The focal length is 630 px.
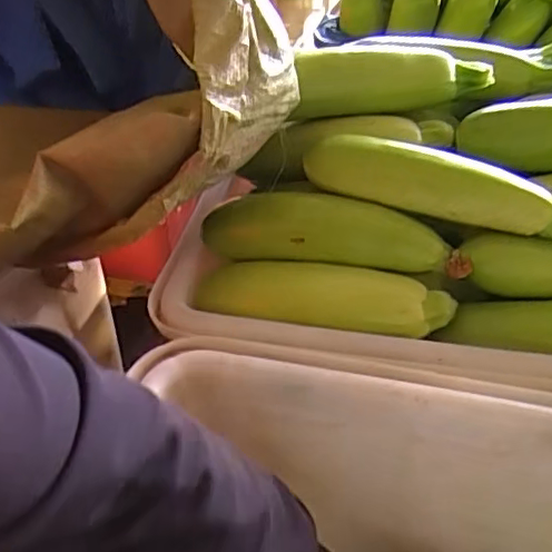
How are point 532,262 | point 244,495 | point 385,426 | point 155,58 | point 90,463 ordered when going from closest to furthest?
point 90,463 < point 244,495 < point 385,426 < point 532,262 < point 155,58

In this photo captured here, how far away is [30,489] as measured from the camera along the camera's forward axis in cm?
25.8

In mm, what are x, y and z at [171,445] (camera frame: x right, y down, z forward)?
(-52, 85, 322)

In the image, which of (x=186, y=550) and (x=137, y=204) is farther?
(x=137, y=204)

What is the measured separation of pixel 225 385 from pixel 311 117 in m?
0.270

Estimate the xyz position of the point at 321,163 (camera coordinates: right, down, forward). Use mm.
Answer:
(39, -97, 537)

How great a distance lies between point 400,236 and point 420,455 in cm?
17.1

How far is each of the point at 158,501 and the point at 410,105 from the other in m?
0.427

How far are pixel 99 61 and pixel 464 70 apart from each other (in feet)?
1.149

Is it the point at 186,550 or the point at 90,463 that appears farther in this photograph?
the point at 186,550

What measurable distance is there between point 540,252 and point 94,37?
0.451 meters

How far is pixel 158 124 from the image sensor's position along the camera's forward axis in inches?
17.71

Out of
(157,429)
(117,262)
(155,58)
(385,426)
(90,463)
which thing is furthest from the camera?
(117,262)

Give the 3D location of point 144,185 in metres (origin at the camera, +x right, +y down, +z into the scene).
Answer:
(-0.098, -0.068, 0.472)

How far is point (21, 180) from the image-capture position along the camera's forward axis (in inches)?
20.76

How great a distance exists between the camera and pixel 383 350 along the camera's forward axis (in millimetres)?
479

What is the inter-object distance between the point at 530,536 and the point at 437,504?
8.0 cm

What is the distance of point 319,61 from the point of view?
1.848ft

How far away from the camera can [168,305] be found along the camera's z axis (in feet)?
1.771

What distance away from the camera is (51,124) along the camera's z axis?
1.922 feet

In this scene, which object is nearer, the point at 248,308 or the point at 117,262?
the point at 248,308

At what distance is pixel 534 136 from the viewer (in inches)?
21.50

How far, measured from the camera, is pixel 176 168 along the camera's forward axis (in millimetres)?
463
